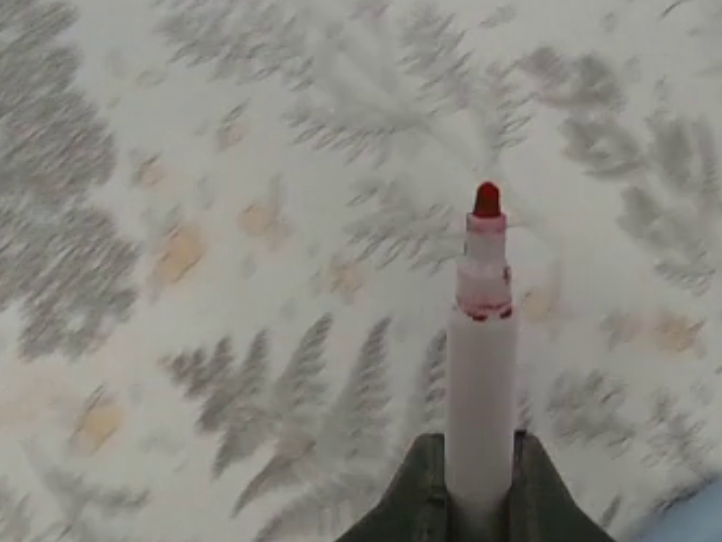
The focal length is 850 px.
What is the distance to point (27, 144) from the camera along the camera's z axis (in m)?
0.282

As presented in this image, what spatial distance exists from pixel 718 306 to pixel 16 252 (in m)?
0.215

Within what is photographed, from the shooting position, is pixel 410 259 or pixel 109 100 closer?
pixel 410 259

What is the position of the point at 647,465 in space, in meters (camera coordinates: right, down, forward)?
(0.085, 0.058, 0.241)

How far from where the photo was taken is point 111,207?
0.277m

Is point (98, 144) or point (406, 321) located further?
point (98, 144)

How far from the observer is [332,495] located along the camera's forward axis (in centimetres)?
26.0

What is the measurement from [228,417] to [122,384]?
3.5 centimetres

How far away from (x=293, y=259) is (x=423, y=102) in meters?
0.061

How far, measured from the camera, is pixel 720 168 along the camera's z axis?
24.0 cm

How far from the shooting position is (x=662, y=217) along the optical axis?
0.243 metres

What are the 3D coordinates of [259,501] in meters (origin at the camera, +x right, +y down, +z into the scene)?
(-0.031, 0.071, 0.265)

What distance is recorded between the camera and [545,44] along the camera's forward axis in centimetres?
25.1

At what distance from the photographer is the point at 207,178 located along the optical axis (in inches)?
10.66

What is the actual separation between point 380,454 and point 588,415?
64 mm

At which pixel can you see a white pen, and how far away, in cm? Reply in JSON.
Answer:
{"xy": [486, 334], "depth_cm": 10.5}

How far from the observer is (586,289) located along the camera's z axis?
246mm
